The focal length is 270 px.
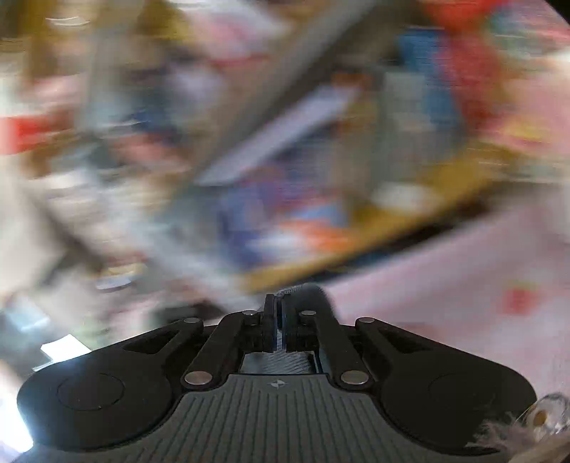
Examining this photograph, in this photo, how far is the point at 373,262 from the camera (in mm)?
327

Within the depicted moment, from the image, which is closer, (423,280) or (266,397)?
(266,397)

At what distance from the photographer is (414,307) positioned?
0.244 m

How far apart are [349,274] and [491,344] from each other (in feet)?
0.689

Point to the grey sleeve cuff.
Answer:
(314, 296)

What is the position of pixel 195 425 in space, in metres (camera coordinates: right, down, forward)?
(-0.016, 0.036, 0.041)

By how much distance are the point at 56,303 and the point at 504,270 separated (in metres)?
2.982

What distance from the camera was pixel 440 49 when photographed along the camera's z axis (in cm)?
21.5

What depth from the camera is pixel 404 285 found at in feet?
0.885

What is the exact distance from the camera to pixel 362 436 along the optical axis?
0.124 feet

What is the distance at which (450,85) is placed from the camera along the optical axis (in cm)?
23.8

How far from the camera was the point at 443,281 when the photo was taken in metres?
0.236

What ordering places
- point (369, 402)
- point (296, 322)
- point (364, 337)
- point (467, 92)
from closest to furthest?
point (369, 402), point (364, 337), point (296, 322), point (467, 92)

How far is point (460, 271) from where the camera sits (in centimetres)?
22.7

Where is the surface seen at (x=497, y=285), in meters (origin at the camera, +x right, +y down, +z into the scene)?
(0.210, 0.045, 0.185)

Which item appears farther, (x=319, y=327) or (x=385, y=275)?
(x=385, y=275)

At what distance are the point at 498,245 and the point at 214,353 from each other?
0.937 ft
